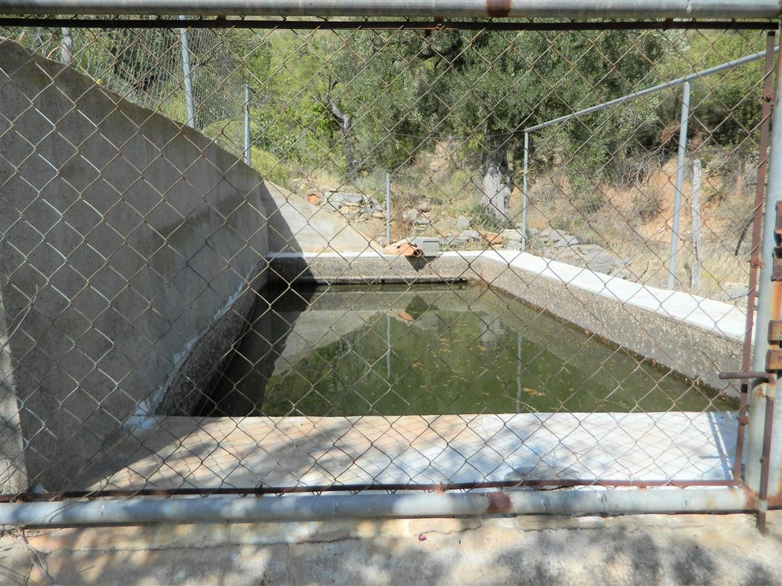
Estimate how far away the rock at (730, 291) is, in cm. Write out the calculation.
Opposite edges: (717, 294), (747, 294)
Actual size ≈ 26.3 cm
Apparent size = 747 - 717 = 30 px
Focal length ≈ 540 px
Distance from the camera = focal length · actual size / apparent size = 540 · 26.3 / 30 = 473.4 cm
